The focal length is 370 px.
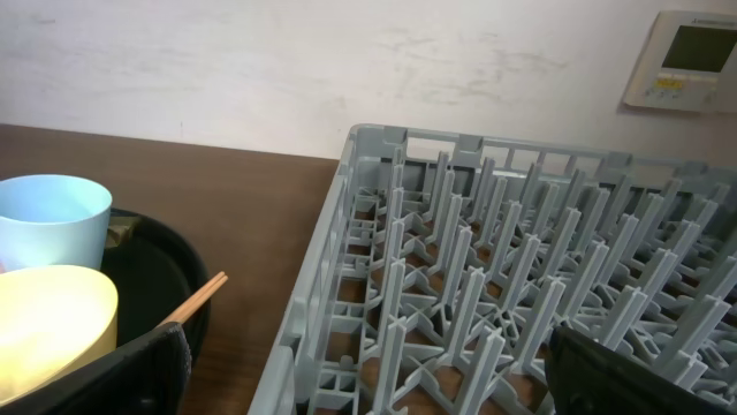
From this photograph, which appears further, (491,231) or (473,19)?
(473,19)

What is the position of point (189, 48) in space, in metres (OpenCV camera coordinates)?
(-0.264, -0.236, 0.558)

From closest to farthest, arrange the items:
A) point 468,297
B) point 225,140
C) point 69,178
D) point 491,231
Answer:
point 468,297, point 69,178, point 491,231, point 225,140

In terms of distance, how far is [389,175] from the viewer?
499 millimetres

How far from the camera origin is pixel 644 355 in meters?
0.28

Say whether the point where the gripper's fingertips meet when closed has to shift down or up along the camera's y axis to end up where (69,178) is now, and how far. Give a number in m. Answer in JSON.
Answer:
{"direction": "up", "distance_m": 0.059}

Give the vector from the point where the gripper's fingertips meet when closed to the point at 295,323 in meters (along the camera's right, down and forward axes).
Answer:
(-0.028, 0.012, 0.055)

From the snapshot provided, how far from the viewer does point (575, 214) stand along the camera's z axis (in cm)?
32.7

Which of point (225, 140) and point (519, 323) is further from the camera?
point (225, 140)

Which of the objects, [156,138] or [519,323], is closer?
[519,323]

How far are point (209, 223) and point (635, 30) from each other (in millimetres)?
625

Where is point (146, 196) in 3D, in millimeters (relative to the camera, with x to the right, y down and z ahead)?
(-277, -13, 472)

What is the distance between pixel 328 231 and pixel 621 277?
0.33 meters

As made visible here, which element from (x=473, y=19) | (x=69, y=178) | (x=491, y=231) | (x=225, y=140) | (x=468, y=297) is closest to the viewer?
(x=468, y=297)

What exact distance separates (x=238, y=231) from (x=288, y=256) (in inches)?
2.94

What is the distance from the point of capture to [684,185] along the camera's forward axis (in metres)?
0.36

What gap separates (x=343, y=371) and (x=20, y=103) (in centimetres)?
72.1

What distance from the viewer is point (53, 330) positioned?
275 mm

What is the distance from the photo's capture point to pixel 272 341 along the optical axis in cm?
29.5

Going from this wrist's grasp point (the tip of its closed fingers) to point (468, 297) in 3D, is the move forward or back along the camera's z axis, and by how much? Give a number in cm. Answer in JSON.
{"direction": "forward", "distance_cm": 15.7}

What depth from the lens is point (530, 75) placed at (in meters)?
0.55

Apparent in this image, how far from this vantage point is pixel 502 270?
385 mm

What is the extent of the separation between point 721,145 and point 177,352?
0.81 metres

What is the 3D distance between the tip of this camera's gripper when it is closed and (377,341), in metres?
0.20

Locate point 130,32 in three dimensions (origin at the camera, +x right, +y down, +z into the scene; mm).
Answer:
(-349, -258, 551)

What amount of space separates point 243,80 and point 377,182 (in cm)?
27.2

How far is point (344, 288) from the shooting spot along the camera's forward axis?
342 mm
